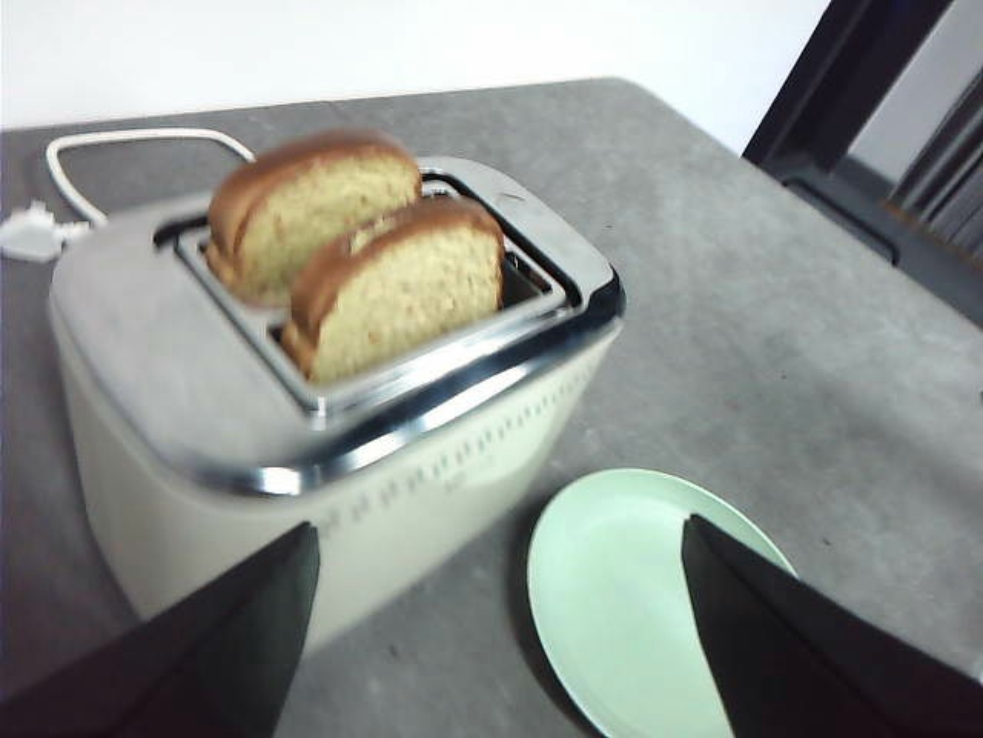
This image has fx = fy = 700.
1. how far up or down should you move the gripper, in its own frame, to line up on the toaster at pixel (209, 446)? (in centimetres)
Down 3.5 centimetres
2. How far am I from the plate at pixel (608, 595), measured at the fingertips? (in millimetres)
354 millimetres
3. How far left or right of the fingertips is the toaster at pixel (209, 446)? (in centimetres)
Left 9.9 centimetres
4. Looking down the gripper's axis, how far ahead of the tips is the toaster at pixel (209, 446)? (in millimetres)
105 millimetres
